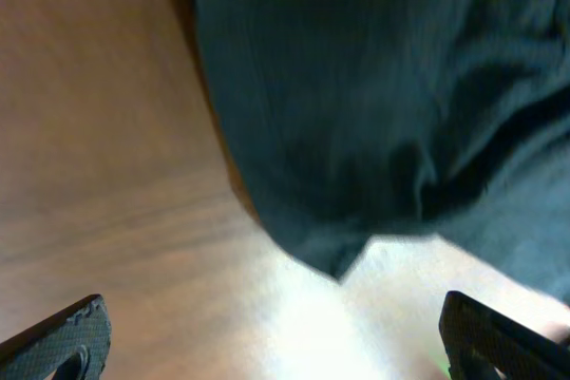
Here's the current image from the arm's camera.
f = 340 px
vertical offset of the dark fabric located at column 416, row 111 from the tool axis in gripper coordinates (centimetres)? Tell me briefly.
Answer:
It's 3cm up.
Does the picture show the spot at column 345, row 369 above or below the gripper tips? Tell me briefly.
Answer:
The spot at column 345, row 369 appears below the gripper tips in the picture.
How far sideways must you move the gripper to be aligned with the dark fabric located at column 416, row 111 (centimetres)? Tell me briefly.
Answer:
It's 8cm right.
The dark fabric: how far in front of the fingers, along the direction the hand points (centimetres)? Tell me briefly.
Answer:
The dark fabric: 11cm.
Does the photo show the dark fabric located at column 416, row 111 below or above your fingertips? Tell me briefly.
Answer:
The dark fabric located at column 416, row 111 appears above the fingertips in the photo.
